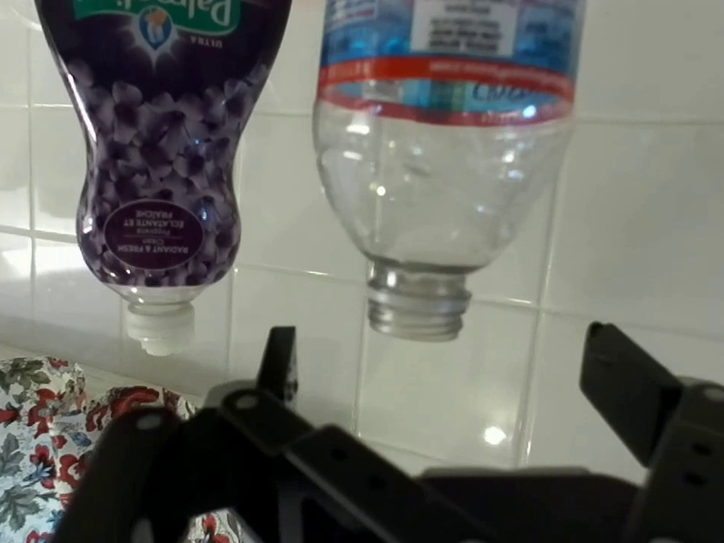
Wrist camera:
1. How far is the spot at x=502, y=400 from me, looking through this camera?
13.5 in
2. How far is the spot at x=619, y=251 from me, looking through this camera?
12.1 in
3. How far is the spot at x=489, y=438 from me, looking through this camera?
13.8 in
4. How far is the spot at x=56, y=174 from me, looking through this camera?
18.6 in
5. How far is the spot at x=70, y=505 from me, looking through this camera?
3.3 in
